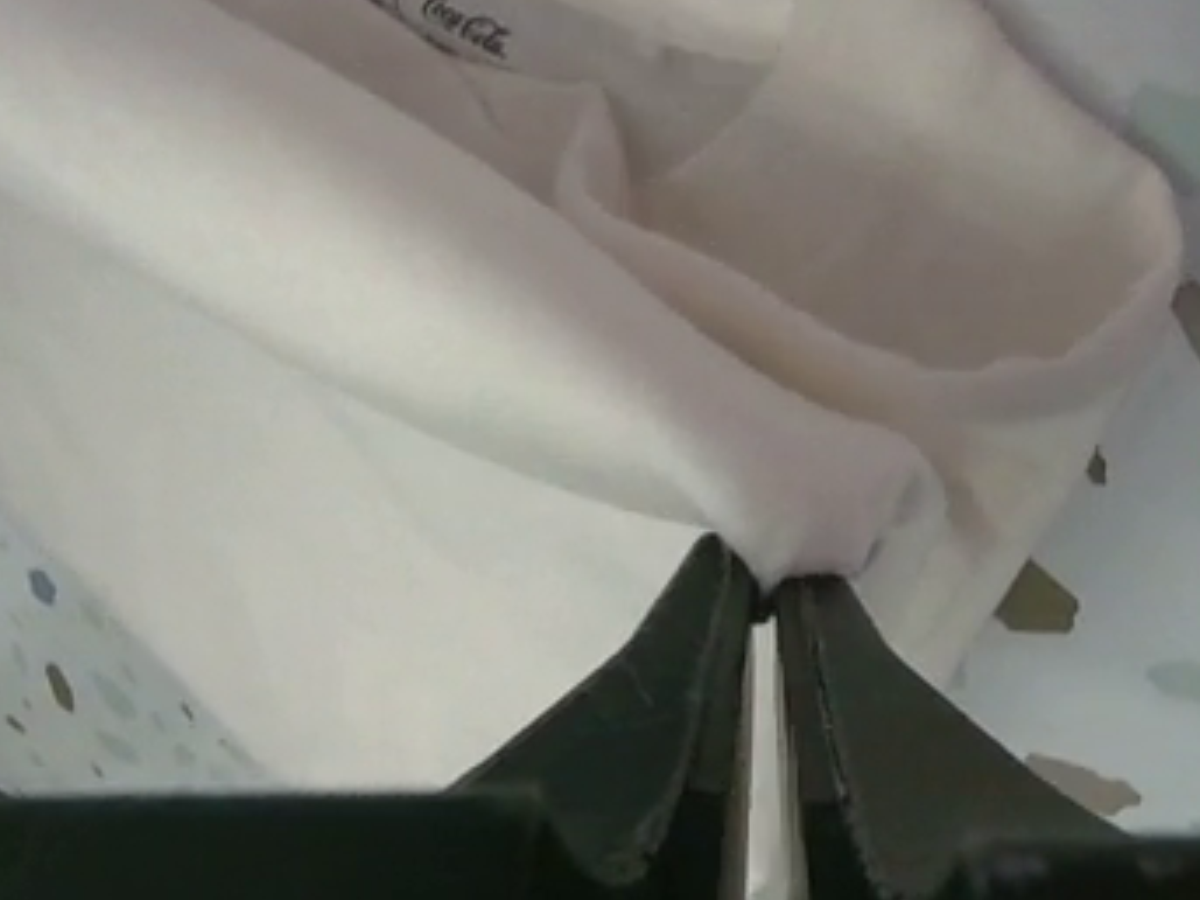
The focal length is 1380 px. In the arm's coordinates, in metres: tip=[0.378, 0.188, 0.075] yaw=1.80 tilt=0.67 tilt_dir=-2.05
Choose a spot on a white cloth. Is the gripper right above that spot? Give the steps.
White cloth: pixel (372, 348)
Going straight down, the gripper lands at: (904, 433)
Error right in the image: about -0.043 m
Error up in the image: about 0.020 m
Image right, in the arm's axes = (cos(yaw), sin(yaw)) = (cos(1.80), sin(1.80)) = (-0.227, 0.974)
Image up, in the arm's axes = (-sin(yaw), cos(yaw)) = (-0.974, -0.227)
Move = error right * image right + error up * image up = -0.043 * (-0.227, 0.974) + 0.020 * (-0.974, -0.227) = (-0.010, -0.046) m
New position = tip + move = (0.378, 0.188) + (-0.010, -0.046) = (0.368, 0.142) m
Length of the move = sqrt((-0.010)^2 + (-0.046)^2) = 0.047 m
Lined up (within 0.02 m)? 0.047 >= 0.02, so no
